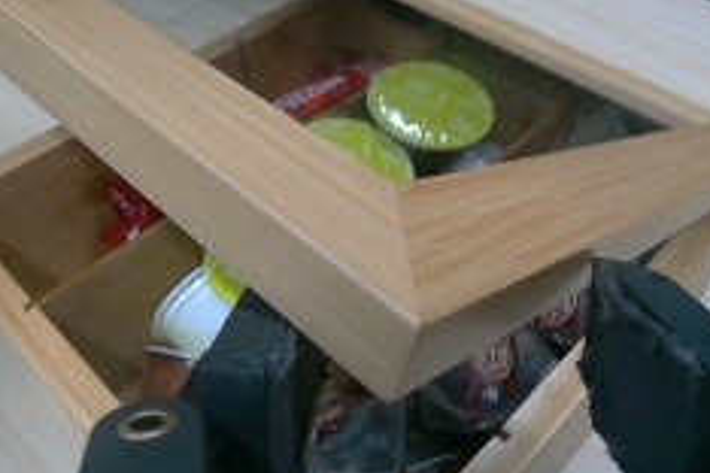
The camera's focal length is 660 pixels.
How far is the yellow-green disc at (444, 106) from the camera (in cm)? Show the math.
True span ≈ 5.3 cm
Endpoints: (368, 106), (493, 106)
Span in pixels = 493 - 368 = 125 px
Distance = focal length * true span / span in pixels = 660 * 5.3 / 125 = 28.0 cm
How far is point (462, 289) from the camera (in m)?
0.083
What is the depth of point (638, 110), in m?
0.266
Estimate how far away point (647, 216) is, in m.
0.138
